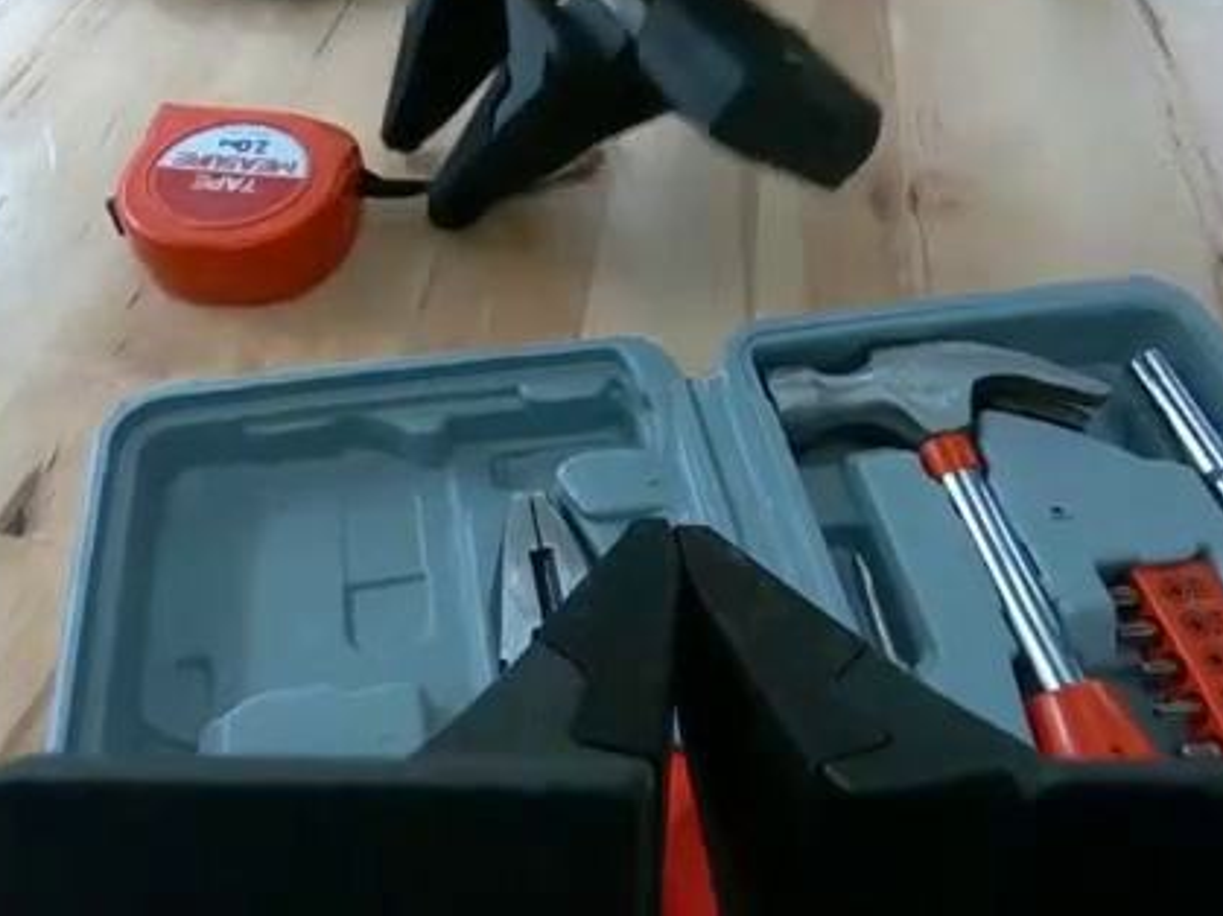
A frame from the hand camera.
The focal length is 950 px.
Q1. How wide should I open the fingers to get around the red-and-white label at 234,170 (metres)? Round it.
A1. Probably around 0.04 metres.

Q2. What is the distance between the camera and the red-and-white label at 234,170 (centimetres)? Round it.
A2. Around 24 centimetres.

